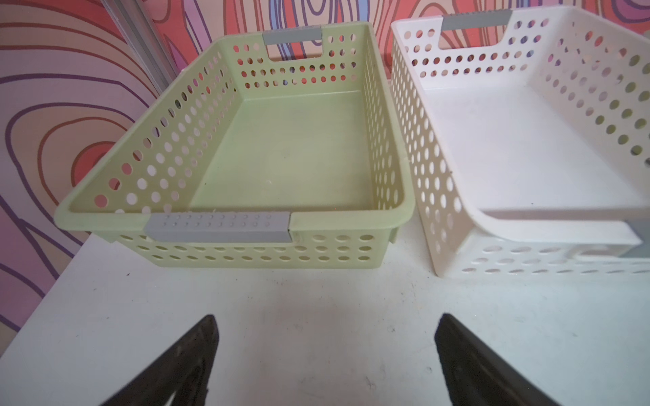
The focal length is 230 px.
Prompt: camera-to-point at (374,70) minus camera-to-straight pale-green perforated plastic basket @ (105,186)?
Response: About 0.076 m

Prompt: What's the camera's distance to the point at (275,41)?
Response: About 0.309 m

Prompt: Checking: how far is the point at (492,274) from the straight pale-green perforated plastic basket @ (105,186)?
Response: About 0.273 m

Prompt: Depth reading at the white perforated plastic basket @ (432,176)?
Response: About 0.160 m

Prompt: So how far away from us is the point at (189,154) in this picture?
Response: About 0.242 m

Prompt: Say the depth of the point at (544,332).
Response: About 0.148 m

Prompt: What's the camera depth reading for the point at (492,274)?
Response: About 0.157 m

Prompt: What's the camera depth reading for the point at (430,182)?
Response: About 0.166 m

